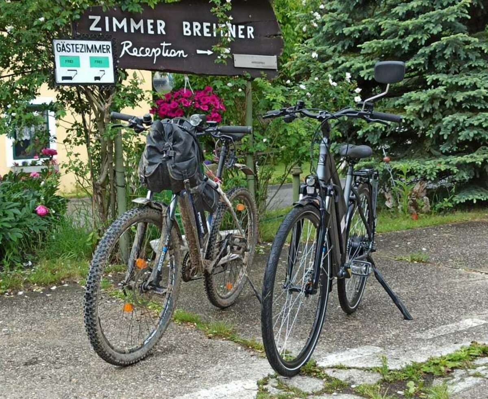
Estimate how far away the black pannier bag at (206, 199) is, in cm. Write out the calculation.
Edges: (204, 181), (204, 211)
True size ≈ 17.8 cm
Size in the image = 211 − 181 = 30 px
Focal length ≈ 640 px
Depth = focal length × true size / size in the image = 640 × 17.8 / 30 = 379.7 cm
